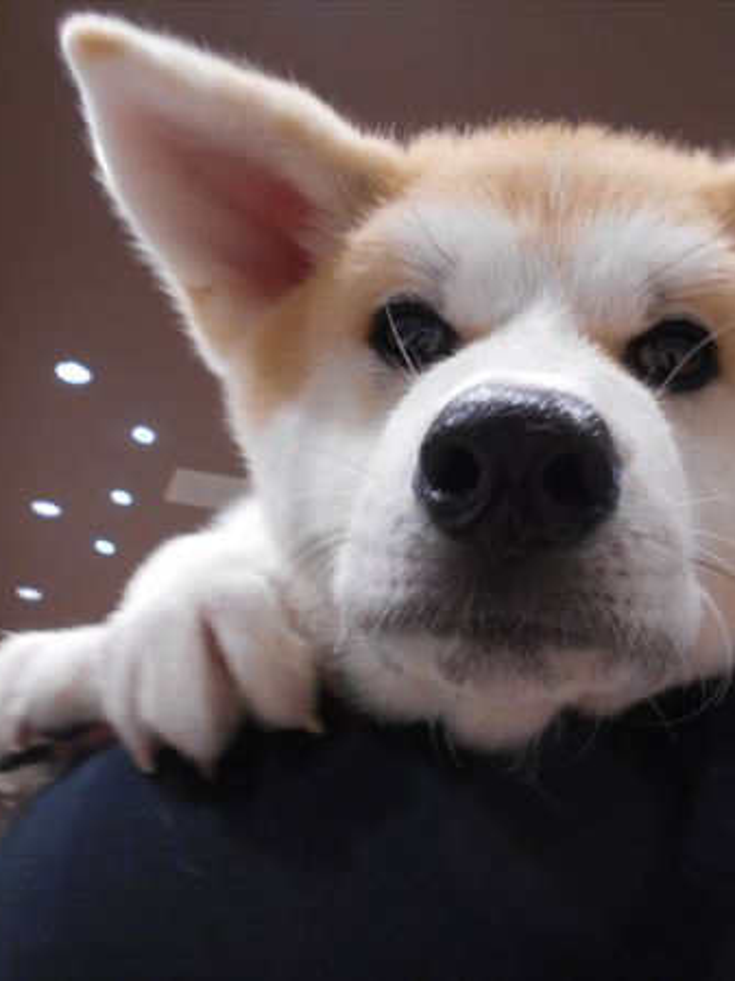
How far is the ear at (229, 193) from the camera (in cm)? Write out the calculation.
Endpoints: (60, 26), (323, 262)
Physical size ~ 10.4 cm
Size in pixels = sqrt((323 - 60)**2 + (262 - 26)**2) = 353 px
Focal length ~ 980 px
Depth = focal length * physical size / size in pixels = 980 * 10.4 / 353 = 28.9 cm
